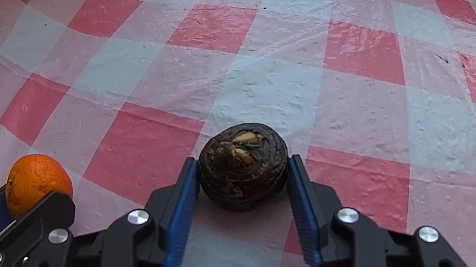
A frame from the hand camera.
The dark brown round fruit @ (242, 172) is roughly 1.4 in across.
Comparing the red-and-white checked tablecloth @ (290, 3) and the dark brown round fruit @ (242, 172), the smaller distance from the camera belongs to the dark brown round fruit.
